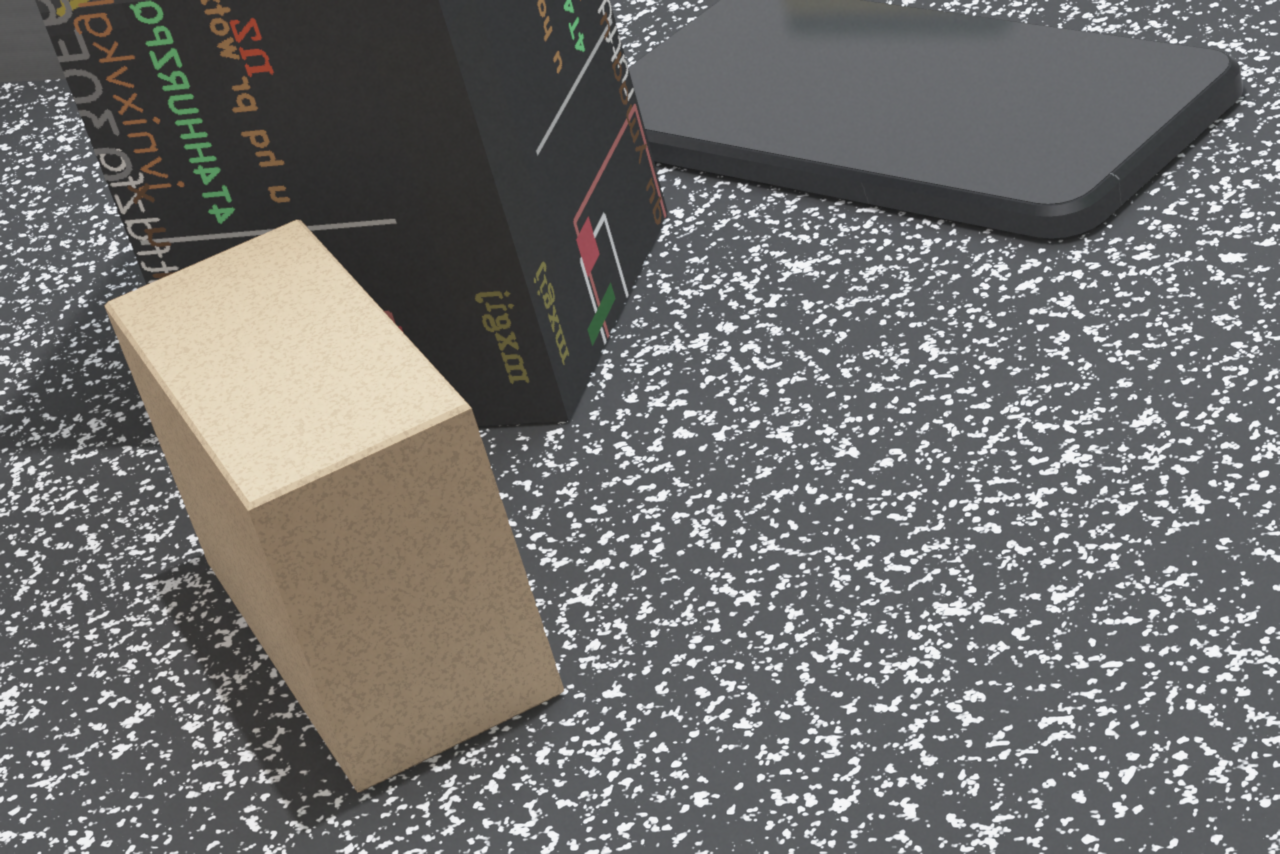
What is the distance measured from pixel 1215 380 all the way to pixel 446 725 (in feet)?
0.497

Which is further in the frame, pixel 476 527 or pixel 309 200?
pixel 309 200

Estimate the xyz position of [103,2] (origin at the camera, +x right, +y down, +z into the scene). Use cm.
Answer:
(-9.8, -7.8, 52.7)

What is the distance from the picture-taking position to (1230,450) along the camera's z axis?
0.496 metres

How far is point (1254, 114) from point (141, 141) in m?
0.225

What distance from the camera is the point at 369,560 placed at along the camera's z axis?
45.8 cm

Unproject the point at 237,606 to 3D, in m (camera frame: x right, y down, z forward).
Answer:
(-0.074, 0.033, 0.528)

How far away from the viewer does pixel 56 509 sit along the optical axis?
1.892ft

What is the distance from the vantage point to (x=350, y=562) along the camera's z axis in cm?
45.6

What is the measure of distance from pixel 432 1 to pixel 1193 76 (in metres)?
0.173

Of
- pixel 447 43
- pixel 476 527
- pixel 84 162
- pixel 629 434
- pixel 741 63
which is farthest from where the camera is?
pixel 84 162

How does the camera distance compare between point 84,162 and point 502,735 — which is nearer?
point 502,735

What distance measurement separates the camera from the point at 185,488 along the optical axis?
52.2cm

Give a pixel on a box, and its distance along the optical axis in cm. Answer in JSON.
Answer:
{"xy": [339, 500], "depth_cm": 45.1}

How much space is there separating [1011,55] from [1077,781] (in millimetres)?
229

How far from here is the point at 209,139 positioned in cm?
53.9

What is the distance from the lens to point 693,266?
59.6 cm

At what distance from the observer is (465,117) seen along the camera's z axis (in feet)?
1.709
